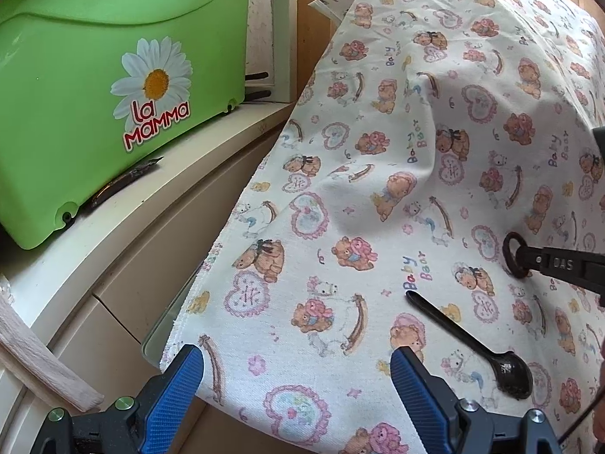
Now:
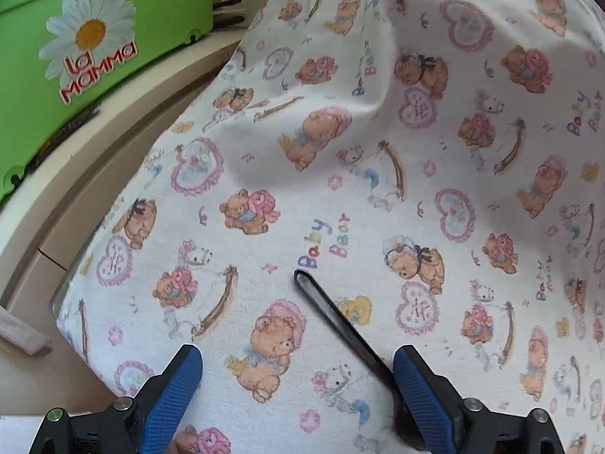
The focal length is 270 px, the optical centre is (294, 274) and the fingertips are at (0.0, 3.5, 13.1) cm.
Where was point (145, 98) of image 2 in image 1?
[207, 158]
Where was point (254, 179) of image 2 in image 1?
[353, 228]
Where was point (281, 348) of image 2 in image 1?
[414, 346]
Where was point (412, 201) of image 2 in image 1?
[458, 238]
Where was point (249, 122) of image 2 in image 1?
[345, 183]
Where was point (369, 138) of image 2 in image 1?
[423, 195]
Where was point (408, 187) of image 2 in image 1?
[454, 228]
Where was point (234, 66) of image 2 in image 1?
[290, 137]
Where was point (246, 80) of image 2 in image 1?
[309, 149]
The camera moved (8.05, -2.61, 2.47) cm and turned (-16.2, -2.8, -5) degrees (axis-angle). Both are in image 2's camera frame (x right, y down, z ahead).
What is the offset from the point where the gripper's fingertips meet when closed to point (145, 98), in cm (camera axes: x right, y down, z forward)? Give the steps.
Same point in image 1: (207, 158)
Lens distortion: too large to triangulate
Estimated depth: about 19.5 cm
Right of the camera: about -14.9 cm
Down from the camera: about -17.6 cm
Offset = (right, down, depth) - fingertips = (-14.9, -17.6, 19.5) - (0.0, 3.5, 13.1) = (-14.9, -21.1, 6.4) cm
Between the fingers? no
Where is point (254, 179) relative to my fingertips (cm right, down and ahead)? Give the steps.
Same point in image 1: (353, 228)
Lens distortion: small
Corrected for the turn = (353, 228) rotated by (16.2, 2.8, 5) degrees = (381, 149)
Parallax in x = 381 - 254 = 127 px
Pixels from centre = 381 - 294 = 87 px
Depth = (focal length * move right - pixels from centre * move ahead) / parallax = (270 * 8.05 - 87 * 2.47) / 127 = (2173.5 - 214.89) / 127 = 1958.61 / 127 = 15.4 cm
Right of the camera: about -2.4 cm
Down from the camera: about -5.7 cm
Offset = (right, down, depth) - fingertips = (-2.4, -5.7, 15.4) - (0.0, 3.5, 13.1) = (-2.4, -9.2, 2.3) cm
Between the fingers? no
